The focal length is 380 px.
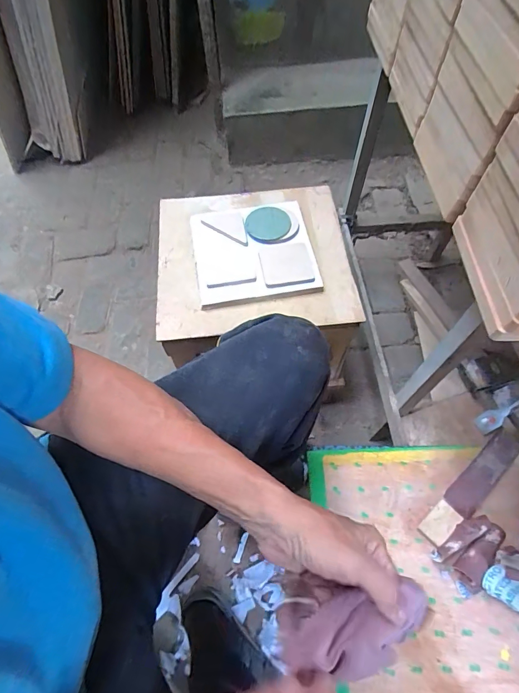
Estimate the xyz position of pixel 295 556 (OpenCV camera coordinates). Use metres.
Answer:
(0.028, 0.164, 0.285)

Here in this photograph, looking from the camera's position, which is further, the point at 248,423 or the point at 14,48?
the point at 14,48

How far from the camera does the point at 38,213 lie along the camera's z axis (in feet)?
4.399

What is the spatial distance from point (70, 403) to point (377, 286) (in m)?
0.979

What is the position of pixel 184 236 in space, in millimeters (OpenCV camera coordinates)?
(-143, -206, 740)

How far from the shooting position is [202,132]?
57.50 inches

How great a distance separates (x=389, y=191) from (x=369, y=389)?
0.779m

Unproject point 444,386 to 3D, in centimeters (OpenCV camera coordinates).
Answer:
(41.2, 9.2, 83.9)

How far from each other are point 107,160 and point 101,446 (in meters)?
1.382

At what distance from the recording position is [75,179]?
4.756ft

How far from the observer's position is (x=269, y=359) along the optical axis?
1.188 ft

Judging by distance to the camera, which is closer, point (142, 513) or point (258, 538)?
point (258, 538)

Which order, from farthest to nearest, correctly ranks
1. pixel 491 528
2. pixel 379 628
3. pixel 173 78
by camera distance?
pixel 173 78
pixel 491 528
pixel 379 628

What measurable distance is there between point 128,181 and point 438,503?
1.367 m

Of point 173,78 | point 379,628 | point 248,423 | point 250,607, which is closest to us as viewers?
point 379,628

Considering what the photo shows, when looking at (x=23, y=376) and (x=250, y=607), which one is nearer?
(x=23, y=376)

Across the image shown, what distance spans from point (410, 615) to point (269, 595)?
53.6 cm

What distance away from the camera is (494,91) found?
34.1 cm

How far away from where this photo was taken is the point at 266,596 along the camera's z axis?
28.28 inches

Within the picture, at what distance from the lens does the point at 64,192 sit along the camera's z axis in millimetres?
1396

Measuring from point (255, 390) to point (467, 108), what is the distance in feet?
1.118

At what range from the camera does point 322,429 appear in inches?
35.68

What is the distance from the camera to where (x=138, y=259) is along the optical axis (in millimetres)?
1192
